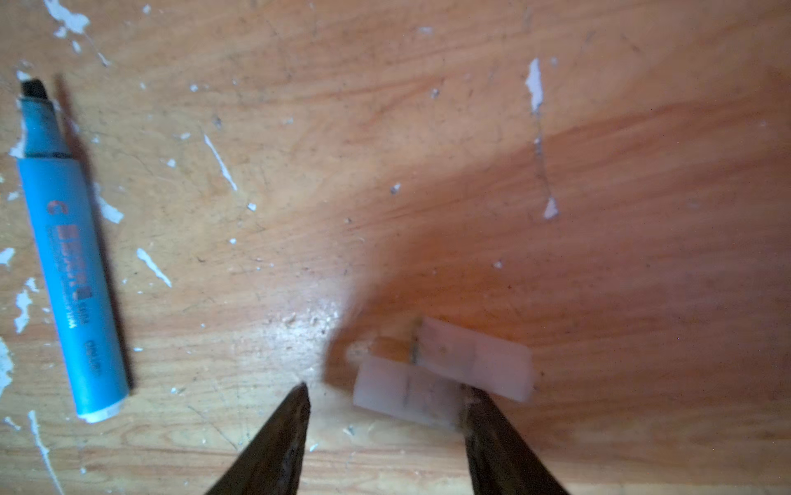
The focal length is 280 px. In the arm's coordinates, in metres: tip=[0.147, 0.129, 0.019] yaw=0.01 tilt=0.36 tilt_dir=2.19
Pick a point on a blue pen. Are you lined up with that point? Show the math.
Blue pen: at (103, 384)
Where the gripper would land: (386, 385)
Gap right in the image ≈ -0.114 m
Gap up in the image ≈ -0.007 m
Image right, in the arm's axes = (cos(yaw), sin(yaw)) = (cos(0.01), sin(0.01)) = (1.000, 0.010)
Image up, in the arm's axes = (-sin(yaw), cos(yaw)) = (-0.010, 1.000)
Move = gap right * image right + gap up * image up = -0.114 * (1.000, 0.010) + (-0.007) * (-0.010, 1.000) = (-0.114, -0.008) m
Goal = tip + move = (0.147, 0.129) + (-0.114, -0.008) = (0.033, 0.121) m
Length of the move = sqrt((-0.114)^2 + (-0.008)^2) = 0.114 m
Lined up (within 0.02 m)? 0.114 >= 0.02, so no
